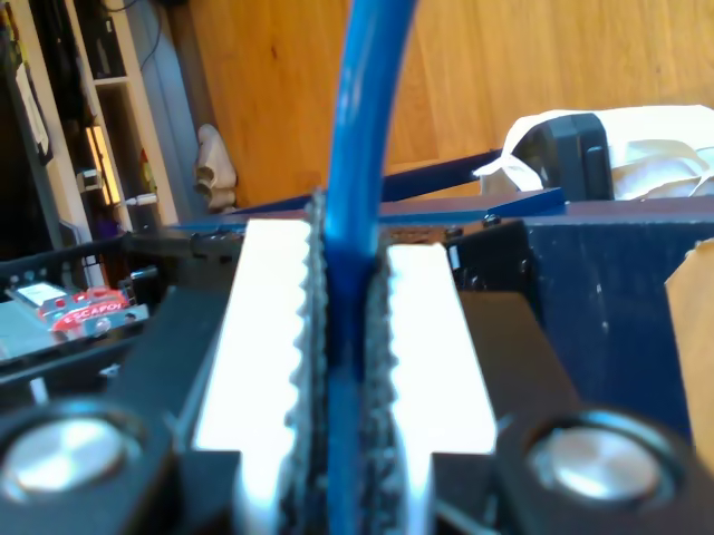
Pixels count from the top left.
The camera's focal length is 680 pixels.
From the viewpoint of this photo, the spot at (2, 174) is 2227 millimeters away.
